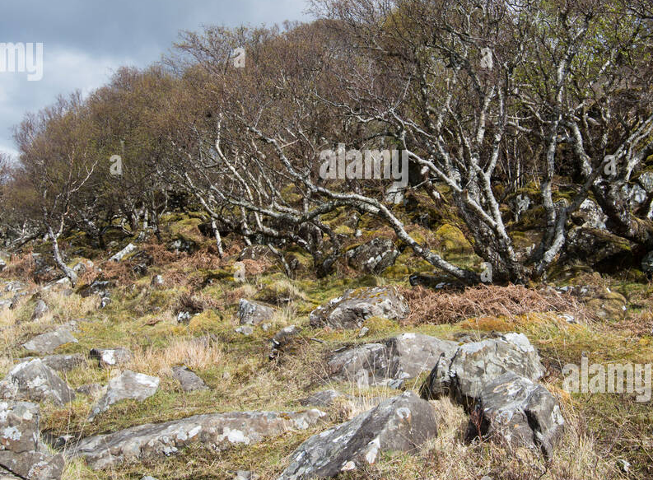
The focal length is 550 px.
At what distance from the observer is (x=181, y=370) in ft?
34.6

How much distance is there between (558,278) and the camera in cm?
1396

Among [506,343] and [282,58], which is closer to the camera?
[506,343]

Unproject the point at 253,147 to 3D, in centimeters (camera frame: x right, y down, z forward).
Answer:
(-324, -415, 2463)

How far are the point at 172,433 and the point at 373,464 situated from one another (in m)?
2.81

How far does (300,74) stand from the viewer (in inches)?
919

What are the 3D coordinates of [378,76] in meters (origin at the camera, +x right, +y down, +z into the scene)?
(1.74, -5.48, 17.99)

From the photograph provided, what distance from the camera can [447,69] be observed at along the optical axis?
780 inches

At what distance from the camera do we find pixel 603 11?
14.5 metres

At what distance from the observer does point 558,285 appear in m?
13.4

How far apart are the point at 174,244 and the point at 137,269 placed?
5279mm

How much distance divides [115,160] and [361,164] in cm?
1719

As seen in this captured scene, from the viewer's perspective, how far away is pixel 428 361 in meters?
9.15

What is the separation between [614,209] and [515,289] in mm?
4054

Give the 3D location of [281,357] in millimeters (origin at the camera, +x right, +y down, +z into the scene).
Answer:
(-861, 2279, 11011)

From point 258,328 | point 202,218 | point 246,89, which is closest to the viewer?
point 258,328

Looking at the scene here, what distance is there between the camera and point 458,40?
17833 millimetres

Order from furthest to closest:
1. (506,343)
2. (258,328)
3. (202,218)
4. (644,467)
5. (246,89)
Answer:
1. (202,218)
2. (246,89)
3. (258,328)
4. (506,343)
5. (644,467)

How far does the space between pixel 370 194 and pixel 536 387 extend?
2061 centimetres

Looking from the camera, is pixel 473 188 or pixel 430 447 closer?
pixel 430 447

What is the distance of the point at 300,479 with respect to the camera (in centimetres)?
542

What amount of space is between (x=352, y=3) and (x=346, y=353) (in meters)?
14.1

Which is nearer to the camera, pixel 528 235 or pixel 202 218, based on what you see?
pixel 528 235
